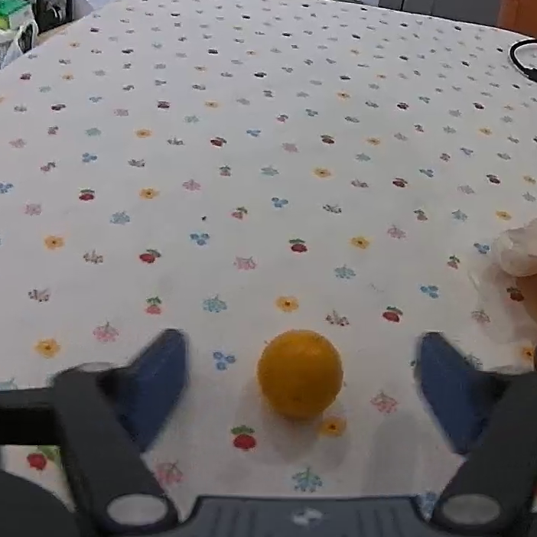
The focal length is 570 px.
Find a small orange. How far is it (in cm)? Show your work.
Pixel: (301, 375)
Edge pixels: (269, 342), (330, 403)
Size in the image = √((330 - 269)² + (403 - 342)²) = 86 px
Actual size ≈ 2.4 cm
Depth = focal length × actual size / size in the image = 570 × 2.4 / 86 = 15.9 cm
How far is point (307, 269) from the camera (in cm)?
20.6
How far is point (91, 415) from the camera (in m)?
0.08
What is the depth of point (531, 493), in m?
0.06
